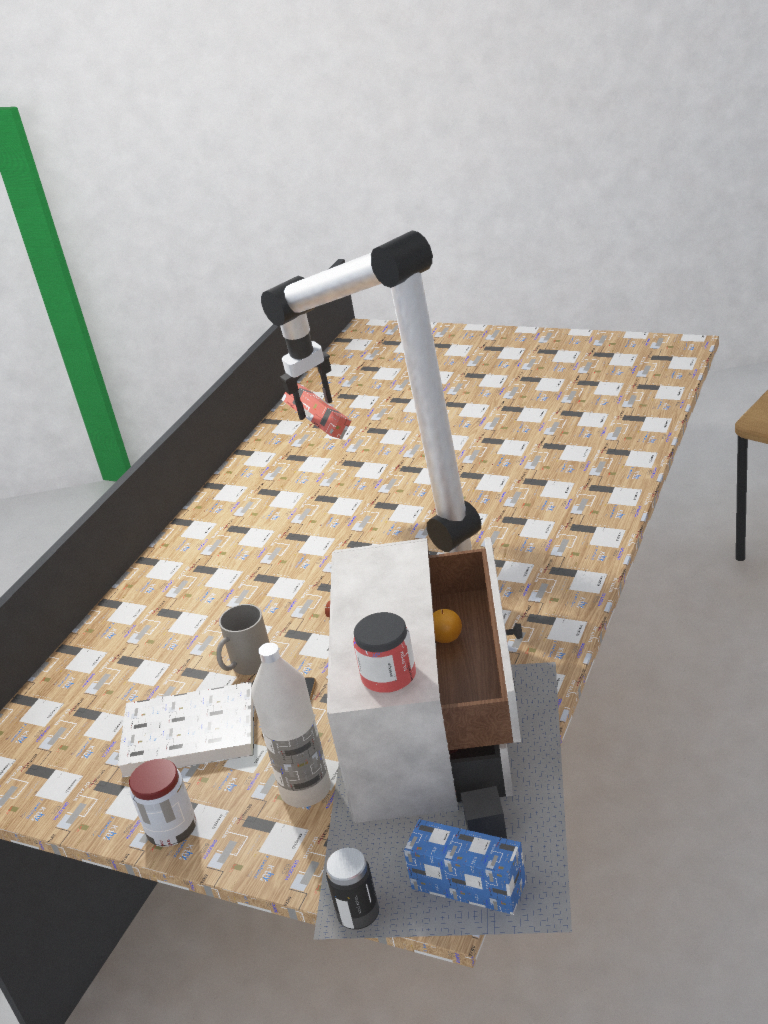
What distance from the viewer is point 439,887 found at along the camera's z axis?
1.814 m

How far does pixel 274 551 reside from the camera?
2.640 m

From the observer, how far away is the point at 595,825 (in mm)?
2862

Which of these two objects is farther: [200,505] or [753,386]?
[753,386]

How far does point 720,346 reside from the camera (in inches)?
176.23

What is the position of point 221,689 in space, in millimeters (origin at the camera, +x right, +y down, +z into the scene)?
(-302, 330, 2246)

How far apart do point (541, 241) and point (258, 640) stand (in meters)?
2.368

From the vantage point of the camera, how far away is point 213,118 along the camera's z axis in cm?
384.8

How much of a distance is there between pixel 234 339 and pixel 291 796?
2.539 meters

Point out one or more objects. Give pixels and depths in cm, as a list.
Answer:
- jar (384, 652): 180.8 cm
- box (320, 413): 242.5 cm

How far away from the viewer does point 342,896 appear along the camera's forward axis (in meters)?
1.754

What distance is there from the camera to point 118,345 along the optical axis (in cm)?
424.3

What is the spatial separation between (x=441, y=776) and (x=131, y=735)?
607 mm

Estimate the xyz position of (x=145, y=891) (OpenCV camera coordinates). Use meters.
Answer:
(-0.566, 0.901, 2.872)

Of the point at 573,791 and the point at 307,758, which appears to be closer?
the point at 307,758

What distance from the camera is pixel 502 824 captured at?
74.05 inches

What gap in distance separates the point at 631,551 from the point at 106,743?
1.093 meters

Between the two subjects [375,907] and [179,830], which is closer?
[375,907]
